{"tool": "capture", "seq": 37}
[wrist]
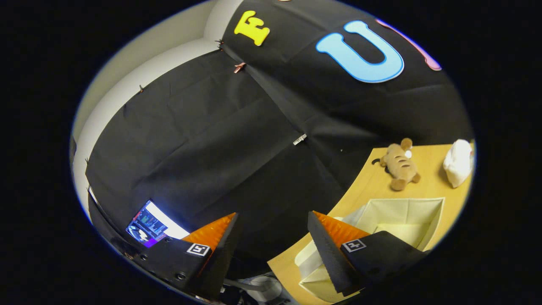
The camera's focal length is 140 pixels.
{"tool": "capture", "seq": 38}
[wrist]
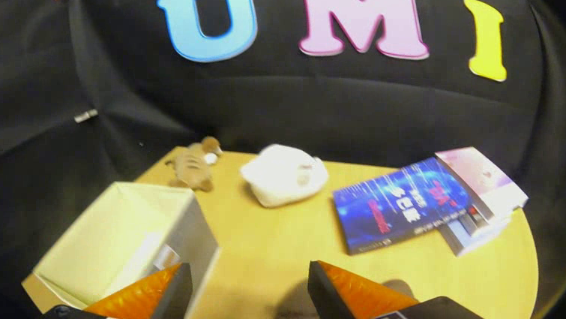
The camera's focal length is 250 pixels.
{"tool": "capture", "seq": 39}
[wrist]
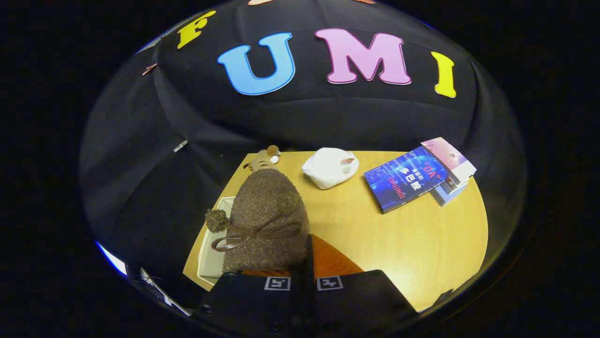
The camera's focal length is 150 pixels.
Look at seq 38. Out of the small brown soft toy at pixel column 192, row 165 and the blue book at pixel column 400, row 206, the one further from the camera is the small brown soft toy.
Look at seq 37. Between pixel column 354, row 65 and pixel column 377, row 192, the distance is 574 mm.
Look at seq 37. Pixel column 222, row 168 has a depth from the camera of 708 mm.
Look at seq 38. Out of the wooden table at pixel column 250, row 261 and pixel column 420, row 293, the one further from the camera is the wooden table at pixel column 250, row 261.
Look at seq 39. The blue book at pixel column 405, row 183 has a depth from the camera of 398 mm.
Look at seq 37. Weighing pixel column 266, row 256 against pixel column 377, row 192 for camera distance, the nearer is pixel column 377, row 192.
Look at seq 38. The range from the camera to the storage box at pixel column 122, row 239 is 396 mm.
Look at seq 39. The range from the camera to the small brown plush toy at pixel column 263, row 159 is 624 mm.
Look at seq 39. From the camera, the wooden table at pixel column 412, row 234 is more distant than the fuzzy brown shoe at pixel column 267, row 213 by 199 mm.
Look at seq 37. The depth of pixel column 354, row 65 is 367 mm.
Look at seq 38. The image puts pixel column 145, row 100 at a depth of 815 mm.
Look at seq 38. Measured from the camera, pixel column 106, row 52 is 714 mm away.
